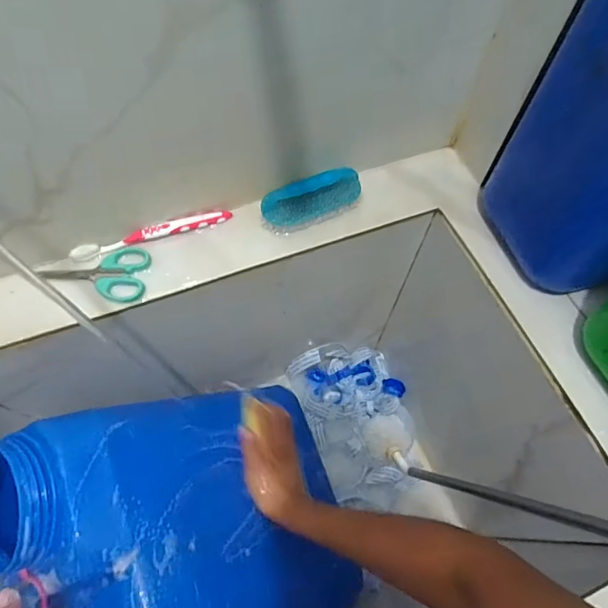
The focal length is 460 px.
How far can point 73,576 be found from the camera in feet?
1.298

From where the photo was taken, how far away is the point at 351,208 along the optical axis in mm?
564

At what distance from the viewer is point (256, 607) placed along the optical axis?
468 millimetres

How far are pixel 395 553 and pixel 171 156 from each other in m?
0.424

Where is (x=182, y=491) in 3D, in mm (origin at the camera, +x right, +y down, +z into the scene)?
(-123, 190, 466)

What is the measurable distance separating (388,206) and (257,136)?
0.596ft

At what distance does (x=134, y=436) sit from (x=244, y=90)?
1.158 ft

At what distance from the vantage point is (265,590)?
48.3 cm

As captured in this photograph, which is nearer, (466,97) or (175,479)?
(175,479)

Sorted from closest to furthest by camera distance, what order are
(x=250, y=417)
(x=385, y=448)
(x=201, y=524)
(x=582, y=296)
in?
(x=201, y=524)
(x=582, y=296)
(x=250, y=417)
(x=385, y=448)

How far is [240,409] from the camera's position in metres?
0.580

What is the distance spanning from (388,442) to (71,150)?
0.660m

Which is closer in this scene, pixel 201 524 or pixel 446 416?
pixel 201 524

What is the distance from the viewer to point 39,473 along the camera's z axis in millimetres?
406

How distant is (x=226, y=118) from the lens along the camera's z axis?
447 millimetres

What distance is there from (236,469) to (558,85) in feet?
1.620

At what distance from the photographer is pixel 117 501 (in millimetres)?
418

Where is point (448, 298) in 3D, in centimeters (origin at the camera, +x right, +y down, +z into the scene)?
(26.8, -1.1, 84.9)

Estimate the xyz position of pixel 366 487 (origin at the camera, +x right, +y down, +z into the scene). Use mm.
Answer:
(107, 314, 785)

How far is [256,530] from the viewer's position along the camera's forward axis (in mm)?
506

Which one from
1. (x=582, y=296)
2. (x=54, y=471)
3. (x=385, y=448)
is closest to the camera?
(x=54, y=471)

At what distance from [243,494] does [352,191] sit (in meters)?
0.372

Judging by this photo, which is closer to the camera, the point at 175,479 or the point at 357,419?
the point at 175,479
